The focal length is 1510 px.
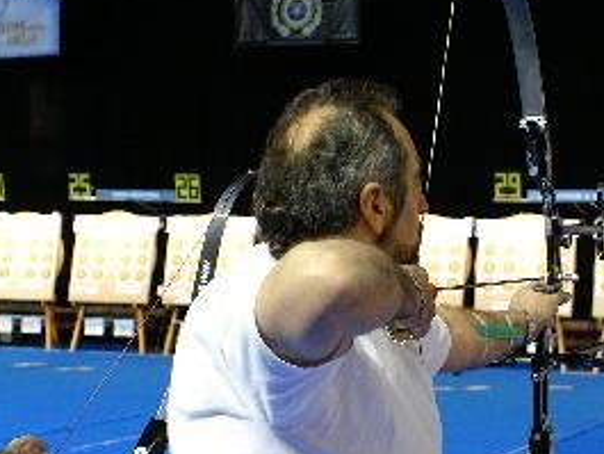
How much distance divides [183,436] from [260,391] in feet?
0.49

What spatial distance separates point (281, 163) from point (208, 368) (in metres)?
0.20

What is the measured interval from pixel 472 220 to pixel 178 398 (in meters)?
10.7

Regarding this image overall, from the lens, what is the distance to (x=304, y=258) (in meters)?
1.25

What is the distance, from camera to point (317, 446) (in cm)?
134

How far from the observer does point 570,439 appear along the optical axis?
704cm

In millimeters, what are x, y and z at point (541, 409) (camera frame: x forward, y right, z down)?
(2186, 348, 266)

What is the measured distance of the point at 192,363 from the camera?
4.70 feet

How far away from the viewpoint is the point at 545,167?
7.74ft

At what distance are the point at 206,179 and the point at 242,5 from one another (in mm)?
1560

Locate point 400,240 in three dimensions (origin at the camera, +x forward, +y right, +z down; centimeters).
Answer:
(141, 9, 1)

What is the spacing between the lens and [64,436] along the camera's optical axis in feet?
22.4

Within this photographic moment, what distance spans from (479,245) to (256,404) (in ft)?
35.0

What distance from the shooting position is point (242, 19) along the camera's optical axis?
1328 cm

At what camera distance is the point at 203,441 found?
4.63 ft

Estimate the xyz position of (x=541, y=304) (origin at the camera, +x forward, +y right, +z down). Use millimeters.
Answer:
(2003, 319, 103)

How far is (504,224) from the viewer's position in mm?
11944

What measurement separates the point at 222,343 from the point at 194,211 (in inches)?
483
